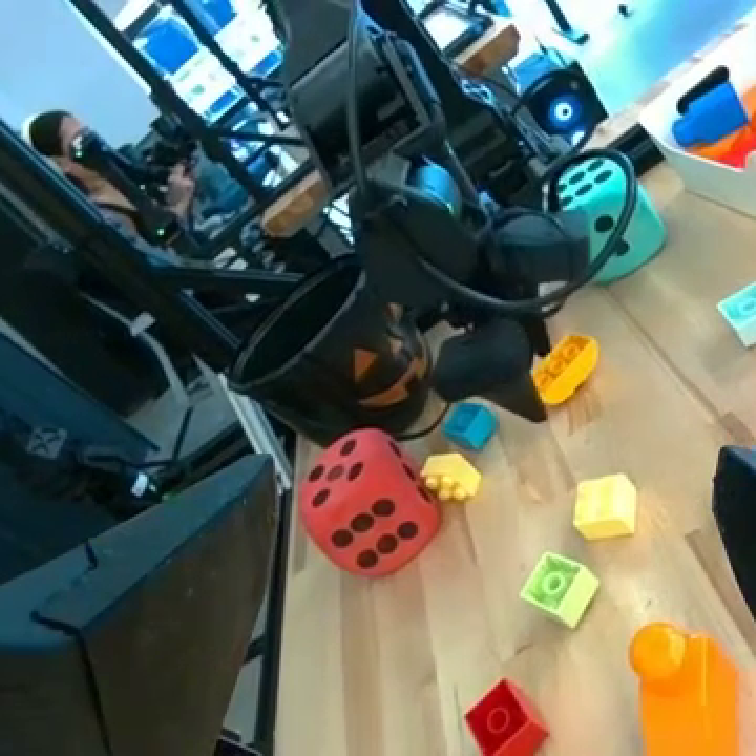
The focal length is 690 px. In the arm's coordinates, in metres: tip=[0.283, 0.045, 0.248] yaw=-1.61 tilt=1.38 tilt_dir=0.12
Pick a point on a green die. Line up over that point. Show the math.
Green die: at (559, 591)
Going straight down, the gripper lands: below the image
Offset right in the image ≈ -0.115 m
Offset up in the image ≈ 0.172 m
Image right, in the arm's axes = (cos(yaw), sin(yaw)) = (cos(-1.61), sin(-1.61)) = (-0.039, -0.999)
Image up, in the arm's axes = (-sin(yaw), cos(yaw)) = (0.999, -0.039)
Move = offset right · image right + offset up · image up = -0.115 · (-0.039, -0.999) + 0.172 · (0.999, -0.039) = (0.176, 0.108) m
New position = tip + move = (0.283, 0.045) + (0.176, 0.108) = (0.459, 0.153) m
Length of the move = √(0.176² + 0.108²) = 0.206 m
Lined up before the move (within 0.02 m)? 0.206 ≥ 0.02, so no
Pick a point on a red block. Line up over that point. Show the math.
Red block: at (368, 502)
Going straight down, the gripper lands: below the image
Offset right in the image ≈ -0.228 m
Offset up in the image ≈ 0.270 m
Image right, in the arm's axes = (cos(yaw), sin(yaw)) = (cos(-1.61), sin(-1.61)) = (-0.039, -0.999)
Image up, in the arm's axes = (-sin(yaw), cos(yaw)) = (0.999, -0.039)
Move = offset right · image right + offset up · image up = -0.228 · (-0.039, -0.999) + 0.270 · (0.999, -0.039) = (0.279, 0.217) m
New position = tip + move = (0.283, 0.045) + (0.279, 0.217) = (0.562, 0.262) m
Length of the move = √(0.279² + 0.217²) = 0.353 m
Lined up before the move (within 0.02 m)? 0.353 ≥ 0.02, so no
